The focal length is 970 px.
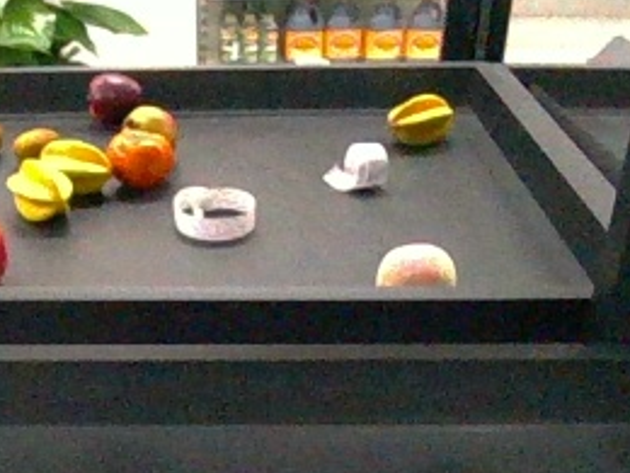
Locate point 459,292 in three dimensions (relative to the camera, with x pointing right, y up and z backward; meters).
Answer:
(0.134, -0.054, -0.939)

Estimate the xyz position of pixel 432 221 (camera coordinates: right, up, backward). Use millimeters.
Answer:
(141, 16, -1222)

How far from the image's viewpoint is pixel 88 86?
1537mm

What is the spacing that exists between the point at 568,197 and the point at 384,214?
216mm

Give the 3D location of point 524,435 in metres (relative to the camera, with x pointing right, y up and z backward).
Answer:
(0.179, -0.173, -0.853)

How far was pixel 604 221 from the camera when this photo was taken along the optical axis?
1.096 m

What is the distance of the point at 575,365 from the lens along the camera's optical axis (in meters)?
0.857

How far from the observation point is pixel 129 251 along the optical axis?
3.666 ft

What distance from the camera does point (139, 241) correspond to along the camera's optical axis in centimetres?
114.3

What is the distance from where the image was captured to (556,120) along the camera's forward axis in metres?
1.528

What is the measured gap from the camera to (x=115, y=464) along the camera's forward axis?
2.579ft

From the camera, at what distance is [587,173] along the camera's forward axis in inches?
47.80

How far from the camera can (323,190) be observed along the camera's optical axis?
129.2 centimetres
